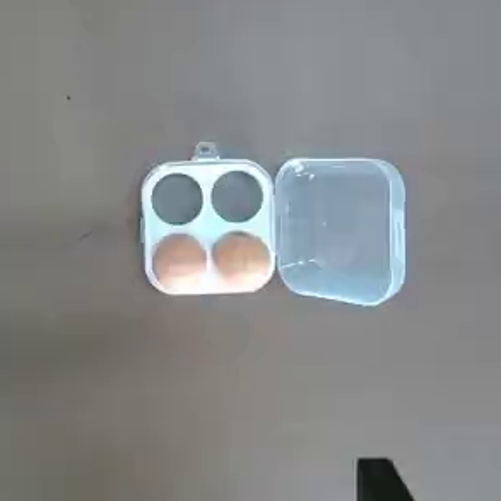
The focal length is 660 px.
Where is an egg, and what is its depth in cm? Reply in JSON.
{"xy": [241, 255], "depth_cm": 50.7}
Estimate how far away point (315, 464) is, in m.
0.57
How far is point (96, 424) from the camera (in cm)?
56.8
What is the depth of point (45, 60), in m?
0.53
